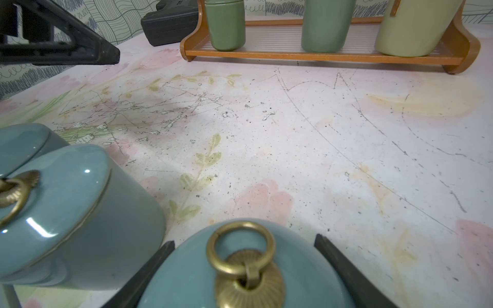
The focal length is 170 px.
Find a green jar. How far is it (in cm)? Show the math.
Position in the image: (225, 12)
Edge pixels: (208, 26), (244, 24)
Apparent size = √((244 - 208)² + (26 - 24)²) = 36 px
True size ≈ 7.1 cm
Depth = focal length × true size / apparent size = 170 × 7.1 / 36 = 33.5 cm
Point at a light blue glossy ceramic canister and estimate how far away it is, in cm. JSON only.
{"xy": [84, 233], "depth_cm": 9.7}
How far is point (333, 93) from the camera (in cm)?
26.8
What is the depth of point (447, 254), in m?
0.131
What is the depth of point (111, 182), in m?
0.112
